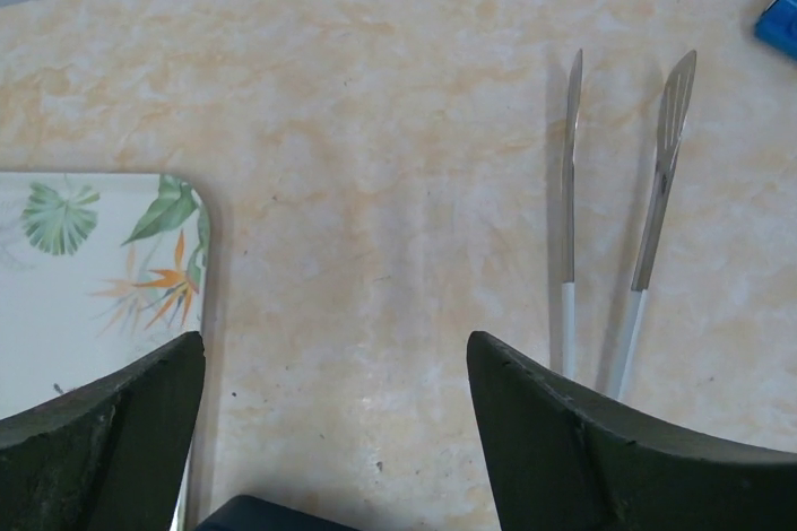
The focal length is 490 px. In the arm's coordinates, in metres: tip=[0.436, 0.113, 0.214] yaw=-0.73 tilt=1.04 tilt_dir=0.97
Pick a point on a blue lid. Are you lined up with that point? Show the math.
Blue lid: at (783, 33)
Where the gripper would land if lowered straight down: (401, 346)
Offset right in the image ≈ 0.242 m
Offset up in the image ≈ 0.191 m
Image right, in the arm's axes = (cos(yaw), sin(yaw)) = (cos(-0.73), sin(-0.73)) = (0.745, -0.667)
Image up, in the arm's axes = (-sin(yaw), cos(yaw)) = (0.667, 0.745)
Move = offset right × image right + offset up × image up = 0.242 × (0.745, -0.667) + 0.191 × (0.667, 0.745) = (0.308, -0.019) m
New position = tip + move = (0.436, 0.113) + (0.308, -0.019) = (0.744, 0.094) m
Distance to move = √(0.308² + (-0.019)²) = 0.309 m
Lined up (within 0.02 m)? 0.309 ≥ 0.02, so no
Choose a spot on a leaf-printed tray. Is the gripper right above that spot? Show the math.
Leaf-printed tray: at (37, 268)
Where the gripper would land if lowered straight down: (401, 346)
Offset right in the image ≈ -0.294 m
Offset up in the image ≈ 0.063 m
Image right, in the arm's axes = (cos(yaw), sin(yaw)) = (cos(-0.73), sin(-0.73)) = (0.745, -0.667)
Image up, in the arm's axes = (-sin(yaw), cos(yaw)) = (0.667, 0.745)
Move = offset right × image right + offset up × image up = -0.294 × (0.745, -0.667) + 0.063 × (0.667, 0.745) = (-0.177, 0.243) m
New position = tip + move = (0.436, 0.113) + (-0.177, 0.243) = (0.259, 0.356) m
Distance to move = √((-0.177)² + 0.243²) = 0.301 m
Lined up (within 0.02 m)? 0.301 ≥ 0.02, so no
